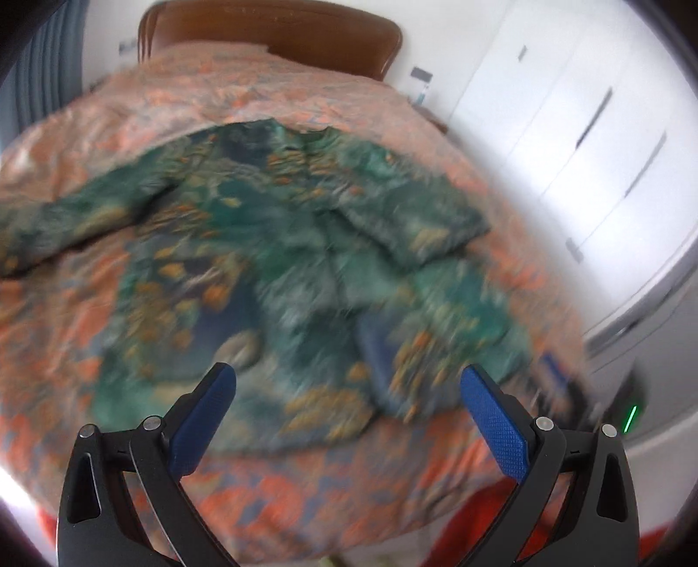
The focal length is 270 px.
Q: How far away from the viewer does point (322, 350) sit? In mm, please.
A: 237
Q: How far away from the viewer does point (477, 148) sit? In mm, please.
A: 1684
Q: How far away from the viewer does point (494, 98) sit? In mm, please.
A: 1422
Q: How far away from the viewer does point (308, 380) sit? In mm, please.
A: 216
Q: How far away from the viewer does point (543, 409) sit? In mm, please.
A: 336
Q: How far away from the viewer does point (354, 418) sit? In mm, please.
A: 211
